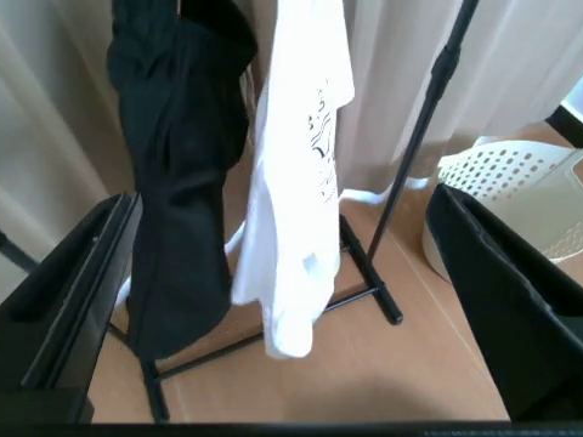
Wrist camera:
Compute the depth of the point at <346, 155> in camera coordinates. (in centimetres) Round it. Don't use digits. one hundred twenty-seven centimetres
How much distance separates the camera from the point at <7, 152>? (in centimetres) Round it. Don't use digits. sixty-two centimetres
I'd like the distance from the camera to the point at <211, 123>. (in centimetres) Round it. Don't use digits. thirty-eight centimetres
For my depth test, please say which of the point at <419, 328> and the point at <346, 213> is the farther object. the point at <346, 213>
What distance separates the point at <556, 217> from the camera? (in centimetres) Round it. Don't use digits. one hundred twenty centimetres
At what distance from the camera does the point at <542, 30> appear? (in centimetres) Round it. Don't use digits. one hundred twelve centimetres
